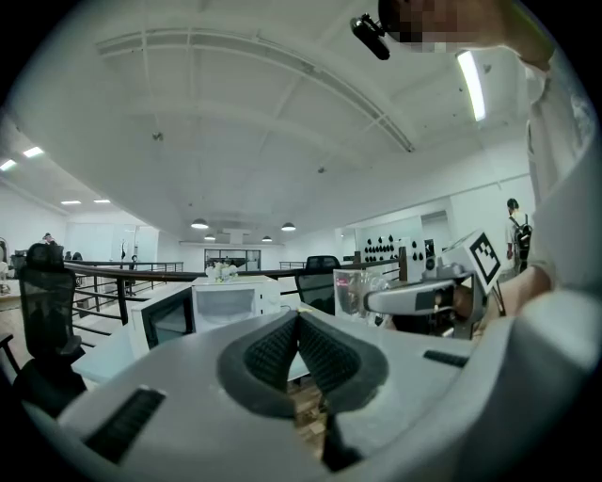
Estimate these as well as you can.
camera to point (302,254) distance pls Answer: 253.3 inches
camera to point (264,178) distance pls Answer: 158.3 inches
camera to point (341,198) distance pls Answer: 180.8 inches
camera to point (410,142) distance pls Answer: 94.3 inches
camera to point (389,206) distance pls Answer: 132.5 inches
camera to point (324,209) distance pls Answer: 207.0 inches
